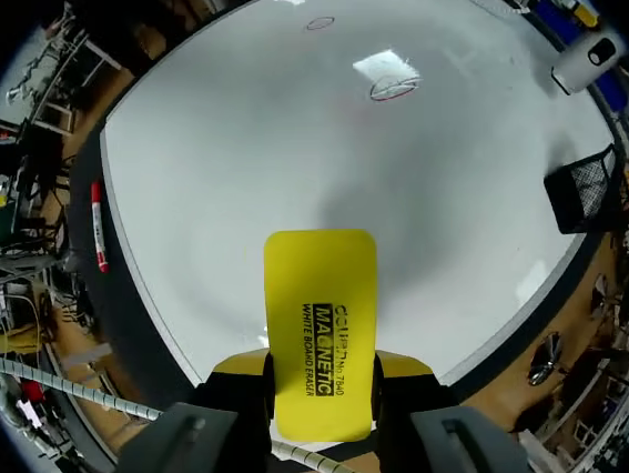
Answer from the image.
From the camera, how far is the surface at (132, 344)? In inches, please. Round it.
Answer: 9
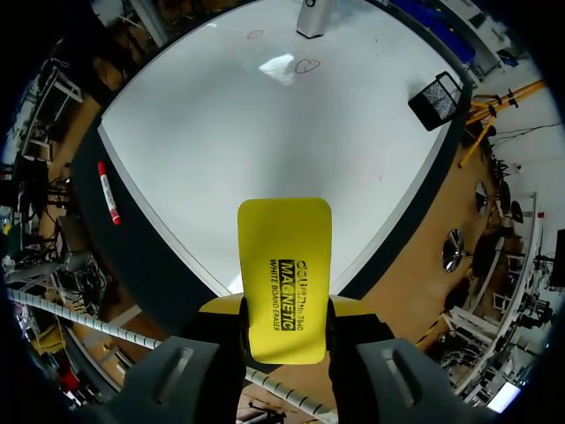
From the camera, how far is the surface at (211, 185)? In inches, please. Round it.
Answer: 9
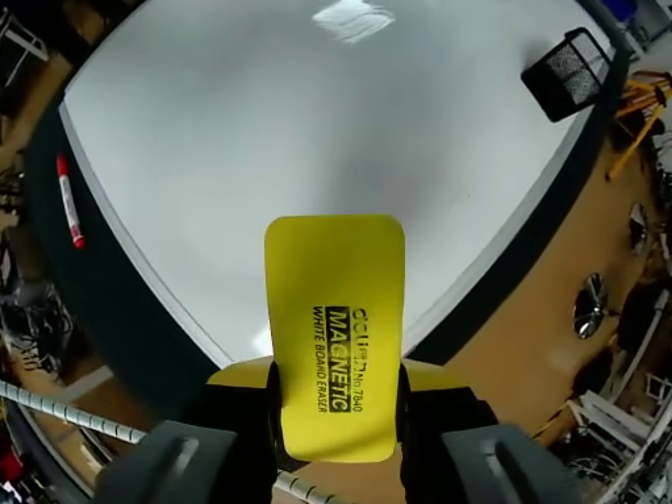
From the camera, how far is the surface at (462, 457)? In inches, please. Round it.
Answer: 2
